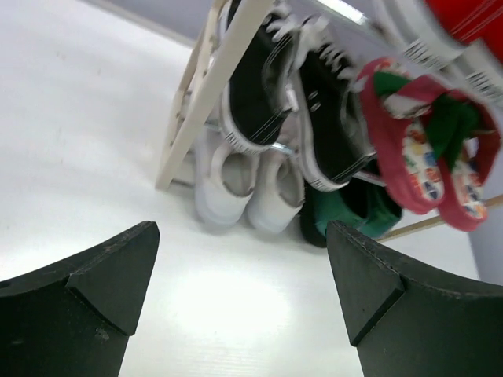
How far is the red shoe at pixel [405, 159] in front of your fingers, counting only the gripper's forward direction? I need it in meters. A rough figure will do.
About 0.19 meters, forward only.

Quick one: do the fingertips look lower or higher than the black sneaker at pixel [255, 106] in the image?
In the image, the fingertips appear lower than the black sneaker at pixel [255, 106].

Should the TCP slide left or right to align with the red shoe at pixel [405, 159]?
For the red shoe at pixel [405, 159], it's right.

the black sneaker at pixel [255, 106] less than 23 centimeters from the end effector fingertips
Yes.

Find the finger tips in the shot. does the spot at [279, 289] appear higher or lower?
In the shot, the spot at [279, 289] appears lower than the finger tips.

